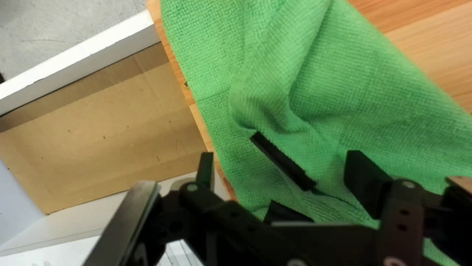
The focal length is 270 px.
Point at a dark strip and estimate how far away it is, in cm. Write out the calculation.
Location: (282, 160)
Opposite edges: (254, 133), (311, 189)
Size in pixels = sqrt((311 - 254)^2 + (189 - 133)^2) = 80 px
True size ≈ 4.6 cm
Depth = focal length * true size / size in pixels = 270 * 4.6 / 80 = 15.5 cm
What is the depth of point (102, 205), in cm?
34.6
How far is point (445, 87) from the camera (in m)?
0.157
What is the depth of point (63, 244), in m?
0.280
